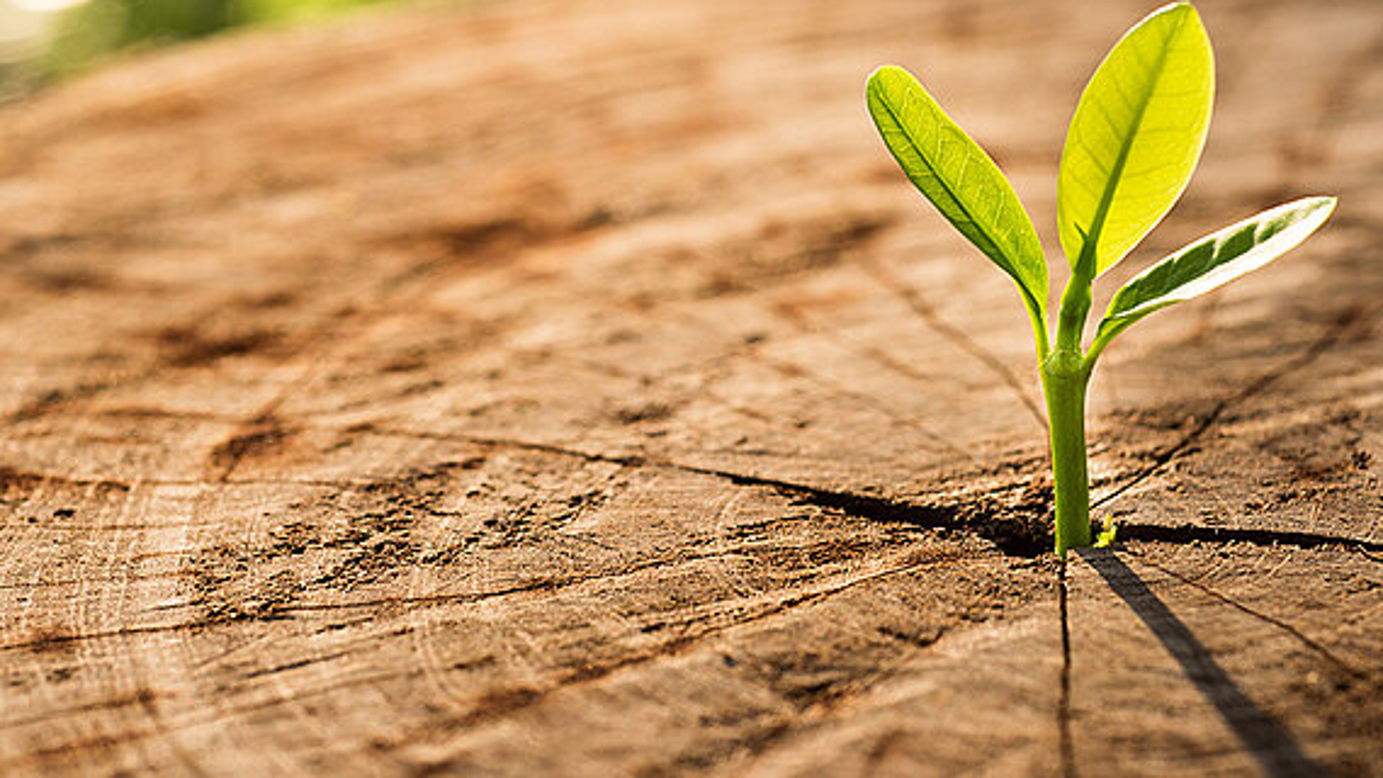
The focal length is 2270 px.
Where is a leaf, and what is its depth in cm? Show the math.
Location: (1133, 137)
Opposite edges: (1080, 275), (1187, 3)
Apparent span = √((1187 - 1080)² + (275 - 3)²) = 292 px
Physical span ≈ 3.3 cm
Depth = focal length × physical span / apparent span = 2270 × 3.3 / 292 = 25.7 cm
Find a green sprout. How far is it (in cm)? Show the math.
Location: (1092, 212)
Opposite edges: (1063, 553), (1121, 37)
Apparent span = √((1121 - 1063)² + (553 - 37)²) = 519 px
Physical span ≈ 5.9 cm
Depth = focal length × physical span / apparent span = 2270 × 5.9 / 519 = 25.8 cm
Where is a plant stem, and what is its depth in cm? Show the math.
Location: (1068, 416)
Opposite edges: (1068, 550), (1070, 278)
Apparent span = √((1070 - 1068)² + (550 - 278)²) = 272 px
Physical span ≈ 3.1 cm
Depth = focal length × physical span / apparent span = 2270 × 3.1 / 272 = 25.9 cm
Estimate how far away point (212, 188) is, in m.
0.378
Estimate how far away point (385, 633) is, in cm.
25.1
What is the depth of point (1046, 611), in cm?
24.9
